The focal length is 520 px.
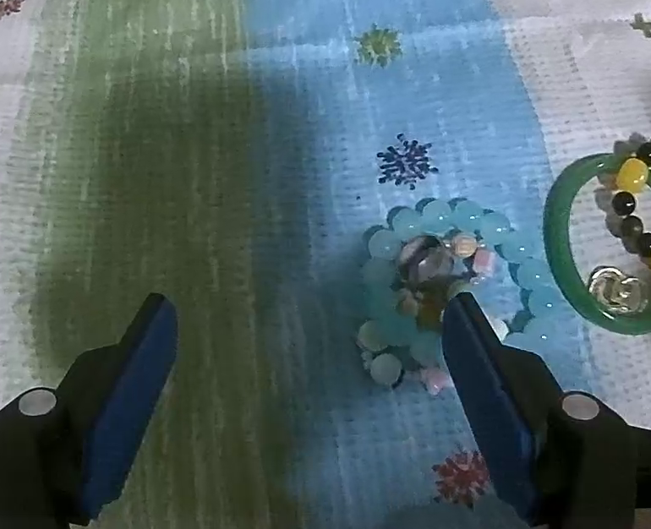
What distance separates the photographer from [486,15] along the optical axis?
0.685 feet

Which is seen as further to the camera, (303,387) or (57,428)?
(303,387)

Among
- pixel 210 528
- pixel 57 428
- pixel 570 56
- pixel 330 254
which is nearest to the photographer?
pixel 57 428

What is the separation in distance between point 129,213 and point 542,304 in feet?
0.50

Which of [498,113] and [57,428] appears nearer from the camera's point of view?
[57,428]

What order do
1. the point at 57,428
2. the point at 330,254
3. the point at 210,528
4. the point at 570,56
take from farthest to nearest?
the point at 570,56 → the point at 330,254 → the point at 210,528 → the point at 57,428

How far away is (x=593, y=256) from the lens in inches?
7.03

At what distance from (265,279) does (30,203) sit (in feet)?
0.32

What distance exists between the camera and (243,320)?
0.17 m

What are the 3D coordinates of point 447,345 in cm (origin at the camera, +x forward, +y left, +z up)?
(11.8, -2.8, -1.9)

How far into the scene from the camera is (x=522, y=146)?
0.19 m

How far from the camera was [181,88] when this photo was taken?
198mm

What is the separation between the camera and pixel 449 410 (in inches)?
6.48

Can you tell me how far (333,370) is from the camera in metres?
0.17

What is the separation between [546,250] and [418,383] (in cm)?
6.8

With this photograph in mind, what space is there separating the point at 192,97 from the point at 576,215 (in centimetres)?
15.9

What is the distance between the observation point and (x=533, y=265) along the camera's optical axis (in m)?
0.18

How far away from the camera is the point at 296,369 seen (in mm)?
167

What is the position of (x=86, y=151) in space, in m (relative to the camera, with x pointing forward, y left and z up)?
(0.187, 0.095, 0.042)

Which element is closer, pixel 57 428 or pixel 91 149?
pixel 57 428

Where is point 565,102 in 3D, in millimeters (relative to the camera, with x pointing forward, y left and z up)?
(196, -103, 65)

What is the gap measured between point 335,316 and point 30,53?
0.18 metres

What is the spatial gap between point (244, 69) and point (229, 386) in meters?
0.13
